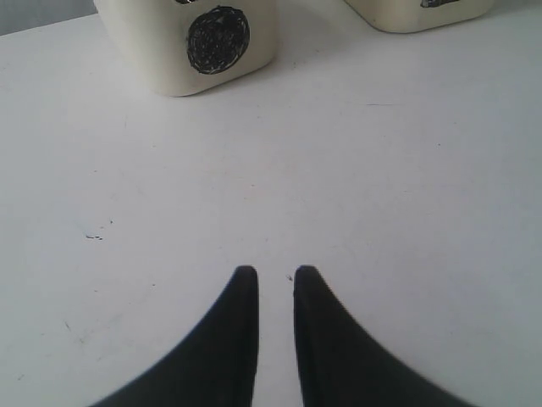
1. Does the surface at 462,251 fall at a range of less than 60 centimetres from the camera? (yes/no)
Yes
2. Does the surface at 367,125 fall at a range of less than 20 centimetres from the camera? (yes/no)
No
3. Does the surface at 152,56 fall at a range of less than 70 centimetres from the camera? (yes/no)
Yes
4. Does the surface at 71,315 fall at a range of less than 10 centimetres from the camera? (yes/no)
No
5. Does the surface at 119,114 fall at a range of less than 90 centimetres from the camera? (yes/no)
Yes
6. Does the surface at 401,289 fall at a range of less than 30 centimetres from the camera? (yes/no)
Yes
